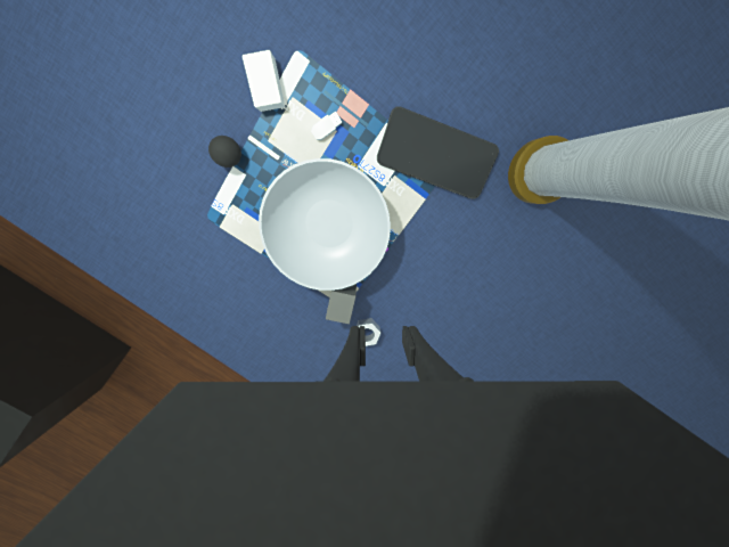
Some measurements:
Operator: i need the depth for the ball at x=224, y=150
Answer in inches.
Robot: 14.3 in
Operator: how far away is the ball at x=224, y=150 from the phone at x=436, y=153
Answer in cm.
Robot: 28.2 cm
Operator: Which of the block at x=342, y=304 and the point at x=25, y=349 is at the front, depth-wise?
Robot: the block at x=342, y=304
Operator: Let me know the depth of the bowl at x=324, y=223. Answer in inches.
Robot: 16.8 in
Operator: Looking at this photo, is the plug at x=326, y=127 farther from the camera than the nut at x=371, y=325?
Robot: no
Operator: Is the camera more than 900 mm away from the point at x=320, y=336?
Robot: no
